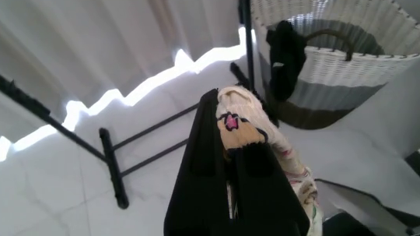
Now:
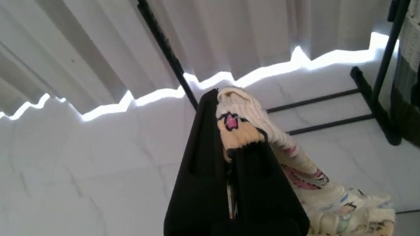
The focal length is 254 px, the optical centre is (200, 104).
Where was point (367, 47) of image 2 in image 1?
[239, 43]
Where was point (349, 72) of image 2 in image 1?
[229, 68]
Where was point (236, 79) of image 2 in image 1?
[125, 95]
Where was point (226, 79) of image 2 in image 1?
[116, 97]
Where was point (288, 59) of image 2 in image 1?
[172, 64]
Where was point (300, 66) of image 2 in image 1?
[185, 69]
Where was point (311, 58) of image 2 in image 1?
[194, 60]
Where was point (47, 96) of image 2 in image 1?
out of view
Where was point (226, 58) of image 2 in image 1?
[107, 74]
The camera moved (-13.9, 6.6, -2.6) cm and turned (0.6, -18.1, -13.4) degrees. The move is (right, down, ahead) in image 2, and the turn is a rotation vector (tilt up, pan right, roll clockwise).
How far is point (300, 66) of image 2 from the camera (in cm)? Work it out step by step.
Match in image 1: (185, 69)
Lens distortion: small
Corrected for the turn = (185, 69) rotated by (-0.6, 18.1, 13.4) degrees = (275, 77)
Parallax in x = 275 - 300 = -25 px
Pixels from centre = 275 - 200 = 75 px
Depth = (focal length * move right - pixels from centre * move ahead) / parallax = (254 * (-13.9) - 75 * (-2.6)) / (-25) = (-3530.6 - (-195)) / (-25) = -3335.6 / (-25) = 133.4 cm
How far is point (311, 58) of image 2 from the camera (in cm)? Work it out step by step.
Match in image 1: (194, 60)
Lens distortion: small
Corrected for the turn = (194, 60) rotated by (-0.6, 18.1, 13.4) degrees = (286, 70)
Parallax in x = 286 - 311 = -25 px
Pixels from centre = 286 - 200 = 86 px
Depth = (focal length * move right - pixels from centre * move ahead) / parallax = (254 * (-13.9) - 86 * (-2.6)) / (-25) = (-3530.6 - (-223.6)) / (-25) = -3307 / (-25) = 132.3 cm
